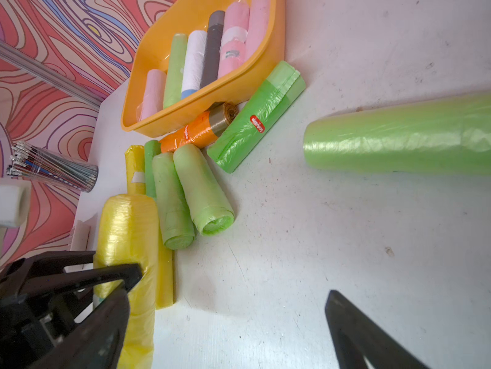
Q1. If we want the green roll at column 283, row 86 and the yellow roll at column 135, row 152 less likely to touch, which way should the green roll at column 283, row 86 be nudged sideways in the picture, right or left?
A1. right

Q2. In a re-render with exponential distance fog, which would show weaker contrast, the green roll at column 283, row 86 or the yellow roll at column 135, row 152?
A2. the yellow roll

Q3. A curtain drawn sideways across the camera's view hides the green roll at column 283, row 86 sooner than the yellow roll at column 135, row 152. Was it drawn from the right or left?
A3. right

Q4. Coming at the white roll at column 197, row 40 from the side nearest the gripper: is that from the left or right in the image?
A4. right

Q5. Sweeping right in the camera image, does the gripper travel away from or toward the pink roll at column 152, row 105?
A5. away from

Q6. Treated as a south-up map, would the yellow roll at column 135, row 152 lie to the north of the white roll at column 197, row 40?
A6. yes

